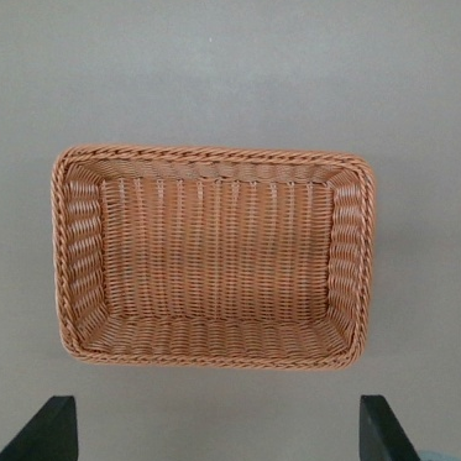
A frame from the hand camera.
> From the image, estimate how long the brown basket really is.
A: 35 inches
B: 13 inches
C: 22 inches
B: 13 inches
> Would you mind estimating how wide the brown basket is?
A: 6 inches
B: 9 inches
B: 9 inches
> Report the depth value at the brown basket.
A: 7 inches
B: 11 inches
C: 23 inches
D: 16 inches
C: 23 inches
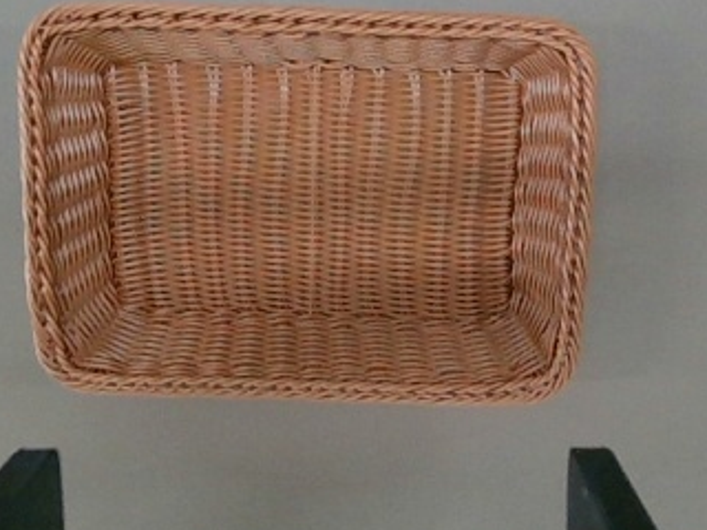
> Report the depth value at the brown basket.
A: 32 inches
B: 45 inches
C: 23 inches
C: 23 inches
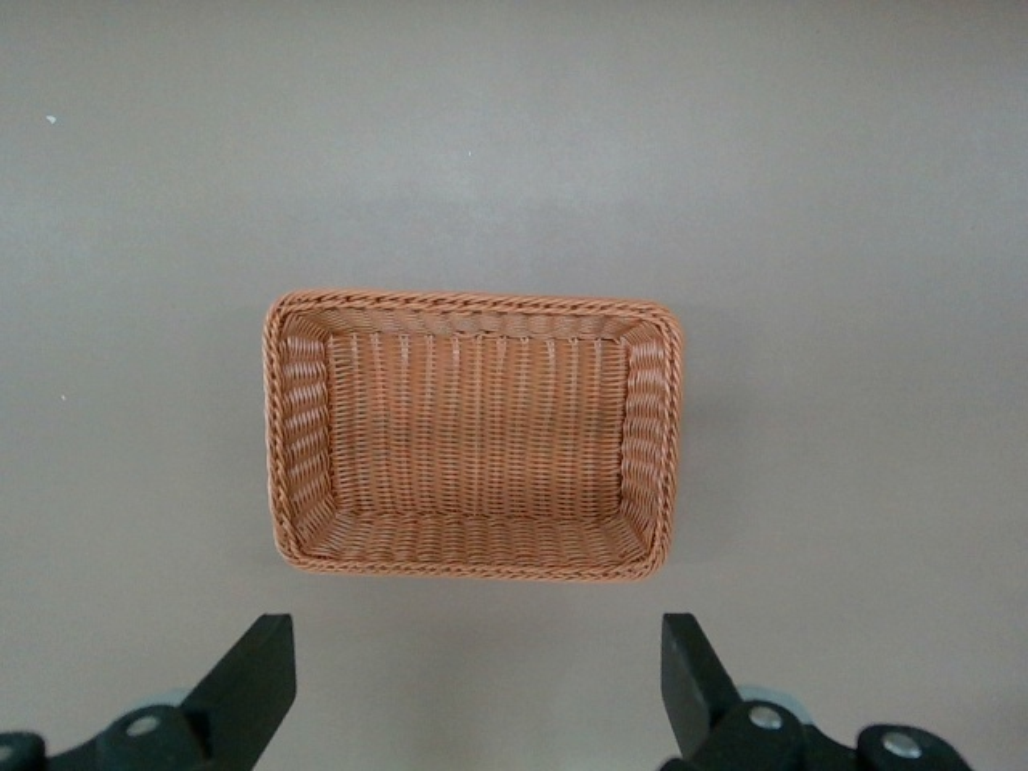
> Report the depth value at the brown basket.
A: 23 inches
B: 48 inches
A: 23 inches
